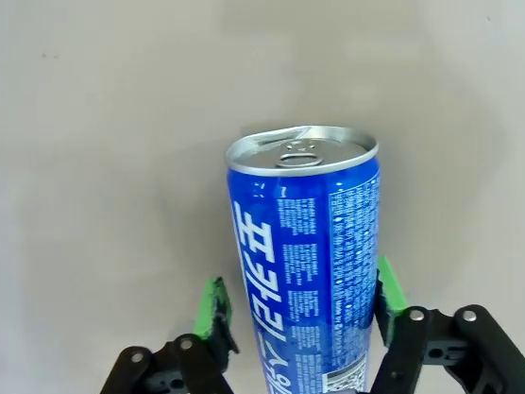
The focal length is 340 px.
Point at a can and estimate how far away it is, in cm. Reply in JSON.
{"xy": [304, 185], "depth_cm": 9.7}
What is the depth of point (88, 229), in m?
0.151
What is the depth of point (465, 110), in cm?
13.3
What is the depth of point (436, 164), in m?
0.143
